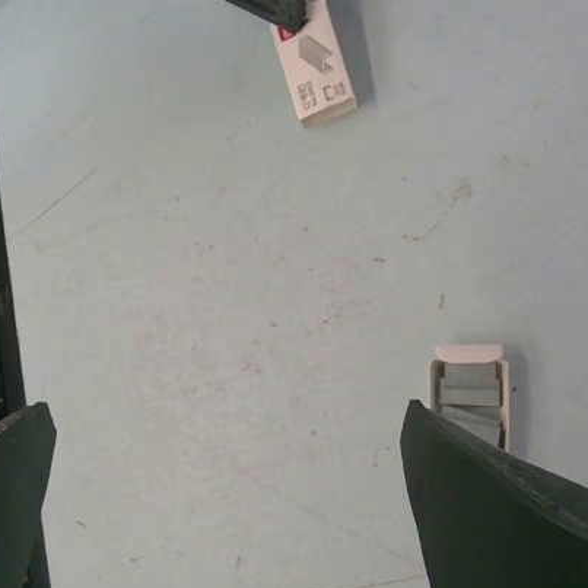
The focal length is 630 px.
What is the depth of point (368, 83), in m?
0.331
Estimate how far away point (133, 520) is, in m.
0.342
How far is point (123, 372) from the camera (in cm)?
35.8
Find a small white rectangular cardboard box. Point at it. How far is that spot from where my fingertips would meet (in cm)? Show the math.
Where the fingertips would meet: pixel (224, 421), depth ~ 14.9 cm
Small white rectangular cardboard box: pixel (318, 80), depth ~ 32.4 cm
Forward = object depth - fingertip depth = 32.4 - 14.9 = 17.5 cm
Right of the fingertips ~ 4.7 cm
Down from the fingertips ~ -15.6 cm
Straight-line distance = sqrt(forward**2 + right**2 + down**2) = sqrt(17.5**2 + 4.7**2 + (-15.6)**2) = 23.9 cm
